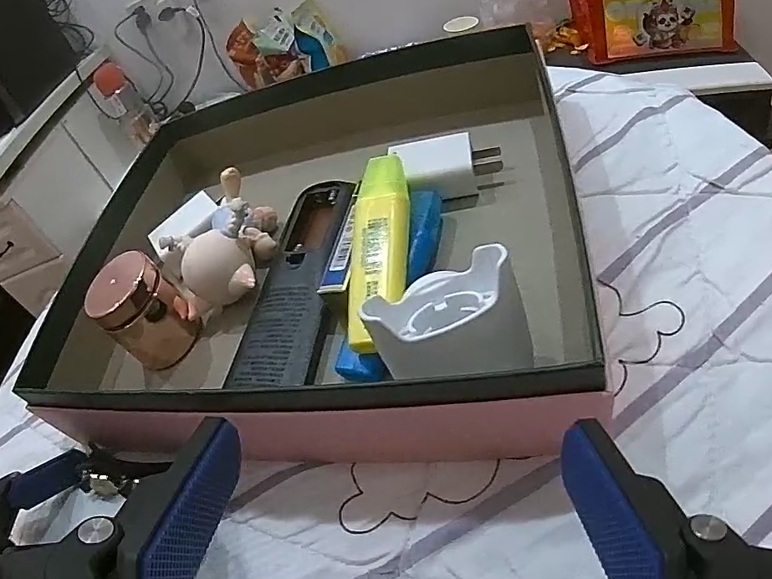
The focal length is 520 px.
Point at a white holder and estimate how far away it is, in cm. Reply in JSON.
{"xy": [450, 331], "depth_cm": 16.6}
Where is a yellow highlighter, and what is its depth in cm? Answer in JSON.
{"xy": [379, 239], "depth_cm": 22.8}
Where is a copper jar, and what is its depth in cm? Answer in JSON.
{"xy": [145, 319], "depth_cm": 24.2}
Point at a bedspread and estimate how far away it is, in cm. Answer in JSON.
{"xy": [701, 306], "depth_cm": 19.1}
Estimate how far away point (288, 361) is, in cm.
22.8
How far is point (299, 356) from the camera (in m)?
0.228
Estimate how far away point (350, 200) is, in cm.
28.3
